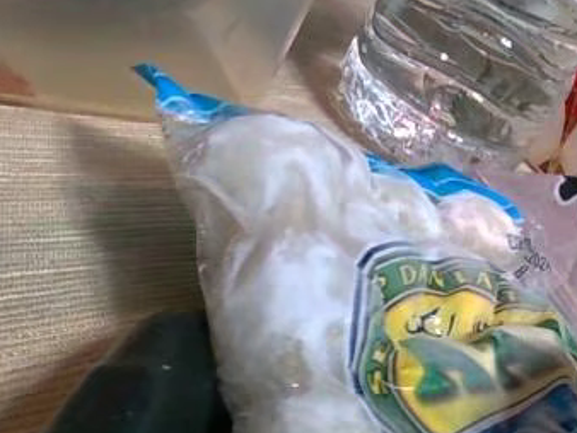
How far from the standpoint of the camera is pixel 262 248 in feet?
0.317

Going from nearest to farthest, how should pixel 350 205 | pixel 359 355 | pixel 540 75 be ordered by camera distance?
pixel 359 355
pixel 350 205
pixel 540 75

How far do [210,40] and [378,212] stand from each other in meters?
0.054

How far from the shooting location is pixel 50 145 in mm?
135

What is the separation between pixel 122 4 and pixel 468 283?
0.080m

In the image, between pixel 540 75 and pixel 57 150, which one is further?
pixel 540 75

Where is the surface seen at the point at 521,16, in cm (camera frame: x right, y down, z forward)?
(5.6, -4.8, 16.4)

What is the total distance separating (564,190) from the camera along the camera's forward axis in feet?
0.564

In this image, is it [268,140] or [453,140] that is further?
[453,140]

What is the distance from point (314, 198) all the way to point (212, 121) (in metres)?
0.023

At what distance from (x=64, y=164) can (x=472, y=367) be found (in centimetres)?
8.1

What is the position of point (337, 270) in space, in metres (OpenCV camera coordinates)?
(0.007, 0.008, 0.098)

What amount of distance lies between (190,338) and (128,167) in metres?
0.061

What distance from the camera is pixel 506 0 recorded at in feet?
0.541

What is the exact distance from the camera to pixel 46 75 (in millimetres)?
139

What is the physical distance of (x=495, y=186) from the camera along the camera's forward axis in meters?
0.175

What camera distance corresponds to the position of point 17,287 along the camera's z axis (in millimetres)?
108

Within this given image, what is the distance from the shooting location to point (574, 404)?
10.0 centimetres

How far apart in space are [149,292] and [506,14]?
10.8cm

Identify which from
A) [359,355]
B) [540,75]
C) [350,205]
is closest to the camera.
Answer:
[359,355]

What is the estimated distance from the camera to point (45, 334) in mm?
103

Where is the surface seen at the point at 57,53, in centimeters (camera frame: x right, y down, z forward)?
(-4.1, -2.9, 13.7)

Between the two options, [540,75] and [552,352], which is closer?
[552,352]
